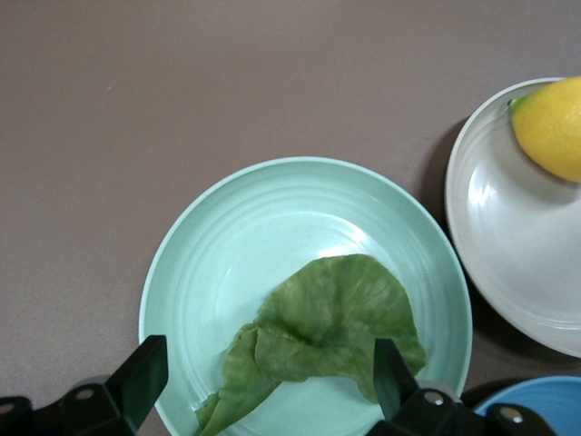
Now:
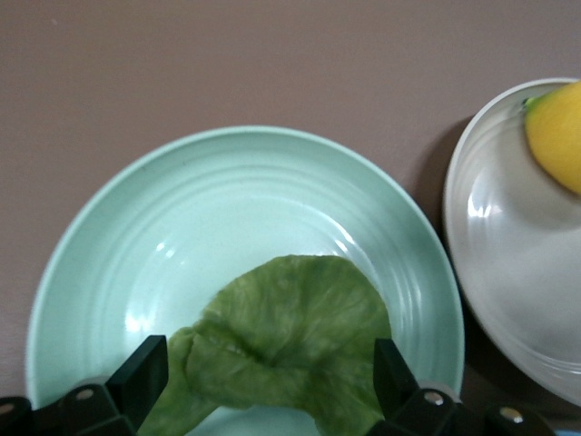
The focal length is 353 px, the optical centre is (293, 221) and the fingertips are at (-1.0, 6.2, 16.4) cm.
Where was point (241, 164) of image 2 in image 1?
[276, 188]
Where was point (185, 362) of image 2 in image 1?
[253, 350]
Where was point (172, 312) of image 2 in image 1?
[236, 312]
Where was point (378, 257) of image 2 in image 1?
[394, 251]
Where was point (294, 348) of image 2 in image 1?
[335, 331]
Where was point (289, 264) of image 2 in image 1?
[323, 265]
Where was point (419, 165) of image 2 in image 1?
[423, 168]
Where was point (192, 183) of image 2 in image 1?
[239, 209]
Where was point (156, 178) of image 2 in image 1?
[211, 209]
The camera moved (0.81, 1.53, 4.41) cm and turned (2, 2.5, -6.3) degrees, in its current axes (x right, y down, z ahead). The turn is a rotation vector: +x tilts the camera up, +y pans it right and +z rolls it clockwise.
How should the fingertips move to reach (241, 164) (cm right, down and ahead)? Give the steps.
Match in image 1: (276, 188)
Lens distortion: small
With the camera's turn undone = (276, 188) rotated by (-2, -2.5, 6.3) degrees = (264, 198)
Parallax in y = 198 - 164 = 34 px
Pixels from centre = 198 - 221 = -23 px
Depth = (focal length × move down - pixels from centre × move ahead) / parallax = (353 × 1.53 - (-23) × 4.41) / 34 = (540.09 - (-101.43)) / 34 = 641.52 / 34 = 18.9 cm
Right of the camera = (x - centre x) × depth / focal length = (241 - 293) × 18.9 / 353 = -2.8 cm
Down from the camera = (y - centre y) × depth / focal length = (164 - 221) × 18.9 / 353 = -3.1 cm
Offset = (right, down, depth) - fingertips = (-2.8, -3.1, 18.9) - (-1.0, 6.2, 16.4) = (-1.8, -9.3, 2.5) cm
Between the fingers? no
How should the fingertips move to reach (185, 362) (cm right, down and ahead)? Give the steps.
Match in image 1: (253, 350)
Lens distortion: small
With the camera's turn undone = (253, 350) rotated by (-2, -2.5, 6.3) degrees = (222, 359)
Parallax in x = 222 - 185 = 37 px
Pixels from centre = 222 - 293 = -71 px
Depth = (focal length × move right - pixels from centre × move ahead) / parallax = (353 × 0.81 - (-71) × 4.41) / 37 = (285.93 - (-313.11)) / 37 = 599.04 / 37 = 16.2 cm
Right of the camera = (x - centre x) × depth / focal length = (185 - 293) × 16.2 / 353 = -5.0 cm
Down from the camera = (y - centre y) × depth / focal length = (362 - 221) × 16.2 / 353 = 6.5 cm
Offset = (right, down, depth) - fingertips = (-5.0, 6.5, 16.2) - (-1.0, 6.2, 16.4) = (-4.0, 0.3, -0.2) cm
Between the fingers? maybe
